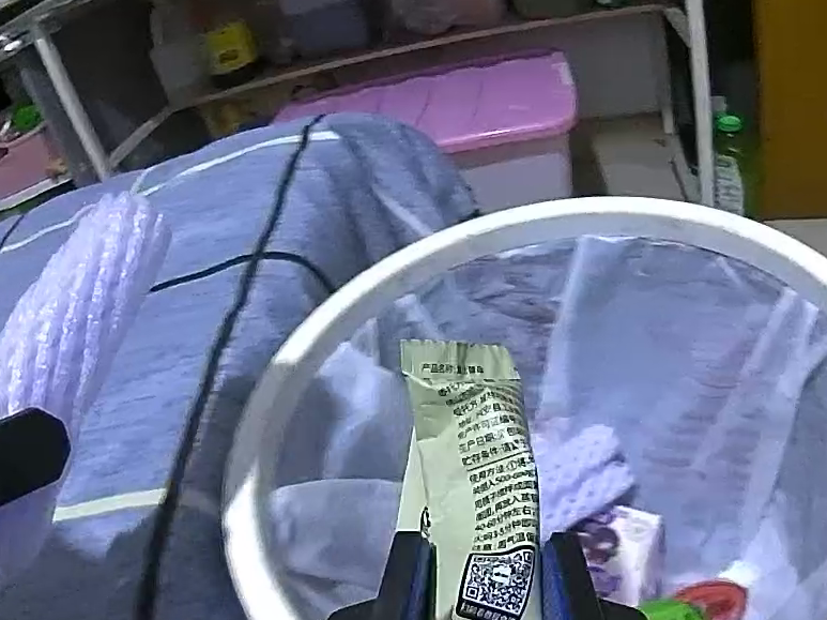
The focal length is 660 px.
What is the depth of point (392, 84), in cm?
110.1
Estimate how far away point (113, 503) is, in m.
0.22
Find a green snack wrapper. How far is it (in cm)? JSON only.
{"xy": [469, 490], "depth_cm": 12.8}
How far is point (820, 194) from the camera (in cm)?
103.6
